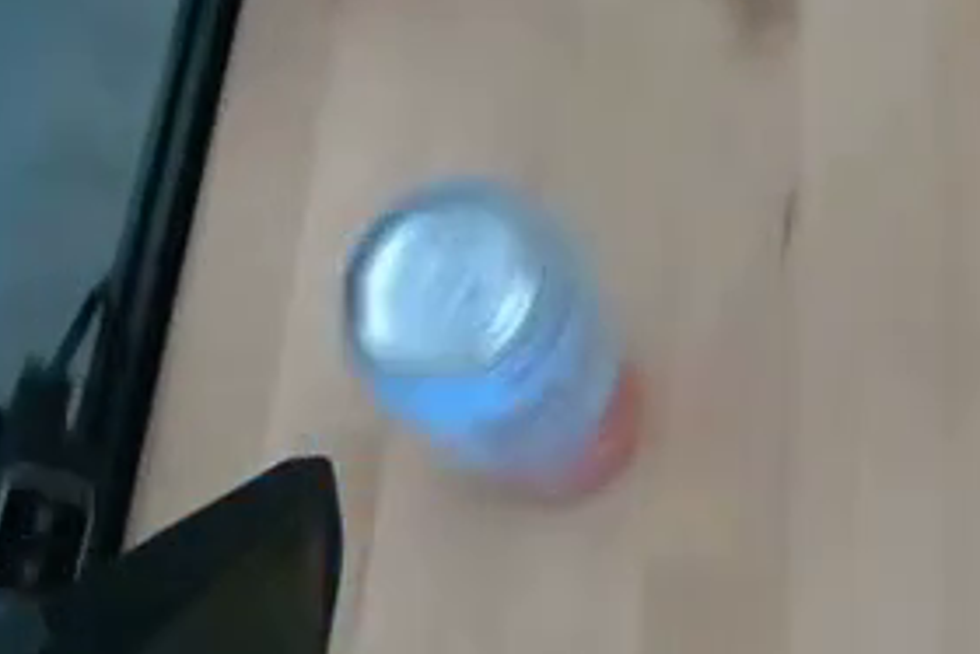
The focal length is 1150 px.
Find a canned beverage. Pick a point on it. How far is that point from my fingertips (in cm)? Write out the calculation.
Where the fingertips would meet: at (706, 529), depth ≈ 10.9 cm
Canned beverage: at (484, 347), depth ≈ 27.7 cm
Ahead = object depth − fingertip depth = 27.7 − 10.9 = 16.8 cm
Right of the fingertips ≈ -3.7 cm
Down from the fingertips ≈ -1.5 cm
Total distance = √(ahead² + right² + down²) = √(16.8² + (-3.7)² + (-1.5)²) = 17.3 cm
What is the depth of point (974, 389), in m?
0.372
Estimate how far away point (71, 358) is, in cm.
42.9
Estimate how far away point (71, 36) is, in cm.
156.3
